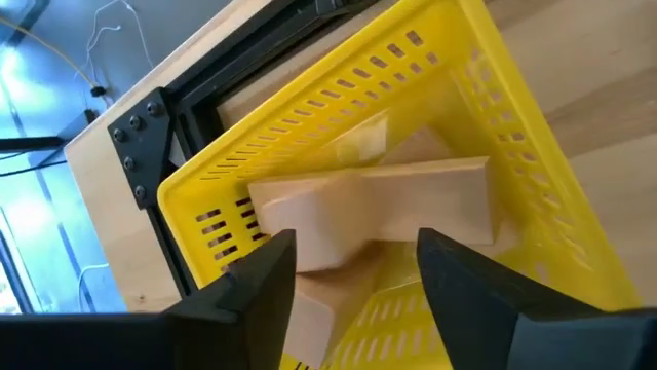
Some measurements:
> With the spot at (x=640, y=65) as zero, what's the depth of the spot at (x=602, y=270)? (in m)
-0.03
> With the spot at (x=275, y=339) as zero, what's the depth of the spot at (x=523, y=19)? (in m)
0.05
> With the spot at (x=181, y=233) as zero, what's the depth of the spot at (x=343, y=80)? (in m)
-0.04
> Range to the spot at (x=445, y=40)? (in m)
0.11
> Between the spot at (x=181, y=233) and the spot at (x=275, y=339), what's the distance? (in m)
0.10
